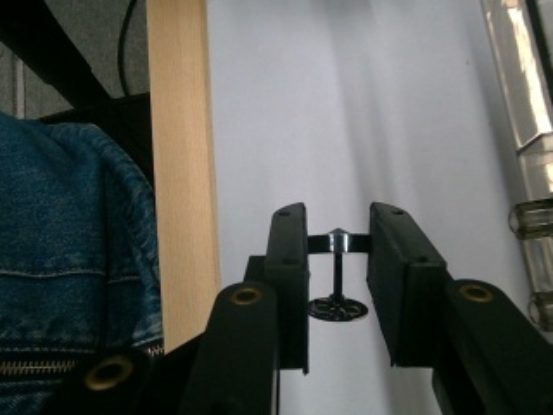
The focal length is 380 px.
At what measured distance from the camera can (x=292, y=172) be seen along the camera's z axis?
201 millimetres

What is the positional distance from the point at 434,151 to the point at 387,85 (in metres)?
0.044

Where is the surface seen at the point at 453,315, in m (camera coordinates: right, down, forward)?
(0.031, 0.019, 0.063)

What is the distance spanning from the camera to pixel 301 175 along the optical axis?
200mm

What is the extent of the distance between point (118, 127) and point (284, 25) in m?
0.201

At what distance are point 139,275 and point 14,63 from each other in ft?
3.829

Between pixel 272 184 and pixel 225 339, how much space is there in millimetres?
147

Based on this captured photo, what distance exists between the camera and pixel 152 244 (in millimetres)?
264

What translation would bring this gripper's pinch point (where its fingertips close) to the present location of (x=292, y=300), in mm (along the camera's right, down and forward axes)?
(-14, 12, -37)

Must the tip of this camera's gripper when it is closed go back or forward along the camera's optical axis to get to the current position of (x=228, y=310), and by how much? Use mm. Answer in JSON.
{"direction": "back", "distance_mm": 46}

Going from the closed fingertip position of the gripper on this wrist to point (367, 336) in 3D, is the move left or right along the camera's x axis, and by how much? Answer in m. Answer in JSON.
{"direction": "right", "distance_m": 0.027}

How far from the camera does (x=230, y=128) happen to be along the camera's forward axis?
211 millimetres

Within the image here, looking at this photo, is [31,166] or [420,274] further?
[31,166]

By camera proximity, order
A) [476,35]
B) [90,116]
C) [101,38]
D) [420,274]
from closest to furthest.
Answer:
1. [420,274]
2. [476,35]
3. [90,116]
4. [101,38]

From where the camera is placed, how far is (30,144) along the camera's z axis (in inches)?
10.04

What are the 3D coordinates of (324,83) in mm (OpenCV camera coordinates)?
(27, -69, 207)

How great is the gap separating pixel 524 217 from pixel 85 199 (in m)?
0.239

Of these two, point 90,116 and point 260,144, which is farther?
point 90,116

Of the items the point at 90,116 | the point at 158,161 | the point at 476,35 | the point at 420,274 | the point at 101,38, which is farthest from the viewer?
the point at 101,38

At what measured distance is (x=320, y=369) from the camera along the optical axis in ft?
0.595

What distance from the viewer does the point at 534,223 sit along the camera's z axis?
97 mm

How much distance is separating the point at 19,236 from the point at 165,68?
0.131 metres

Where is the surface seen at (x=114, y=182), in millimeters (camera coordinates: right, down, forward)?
(-123, -19, 298)

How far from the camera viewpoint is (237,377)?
0.165 ft

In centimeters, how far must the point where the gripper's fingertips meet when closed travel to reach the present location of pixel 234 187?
10.3

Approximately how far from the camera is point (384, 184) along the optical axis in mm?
191

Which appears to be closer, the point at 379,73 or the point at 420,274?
the point at 420,274
